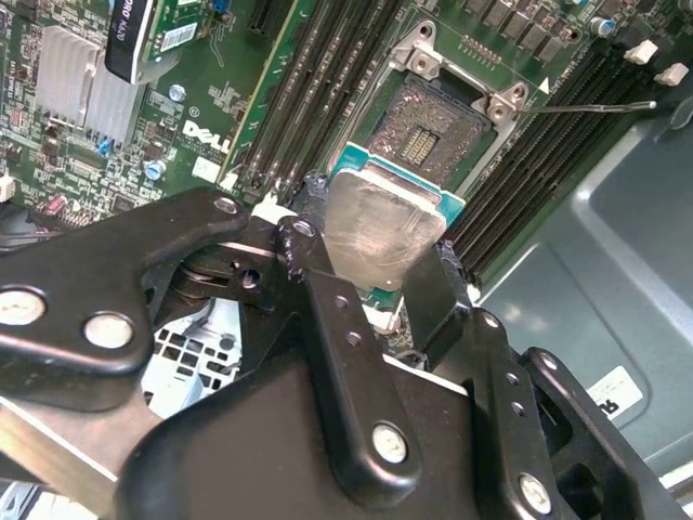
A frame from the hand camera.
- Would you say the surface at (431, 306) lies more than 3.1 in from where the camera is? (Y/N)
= Y.
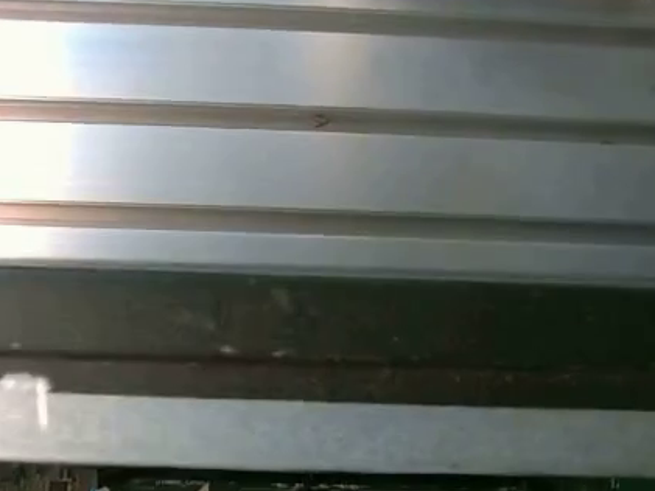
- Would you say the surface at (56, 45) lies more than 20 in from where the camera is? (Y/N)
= N.
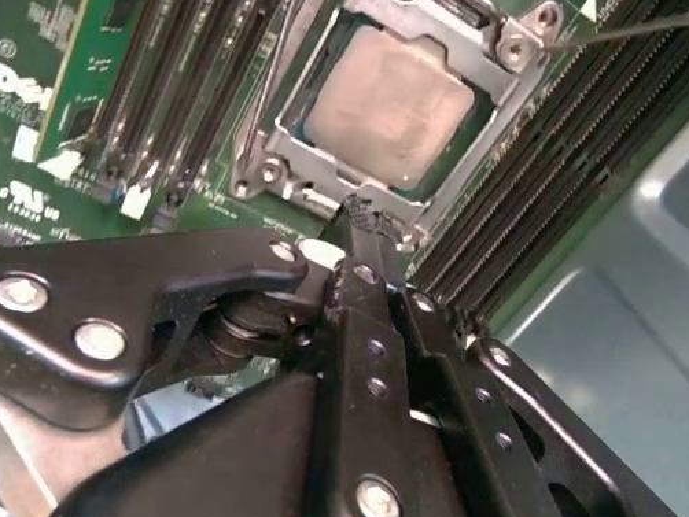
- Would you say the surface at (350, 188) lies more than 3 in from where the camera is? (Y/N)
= Y.
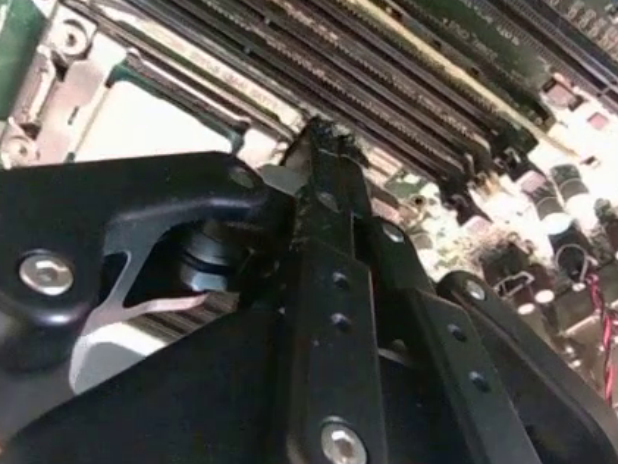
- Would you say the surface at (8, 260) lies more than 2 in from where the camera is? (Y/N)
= Y.
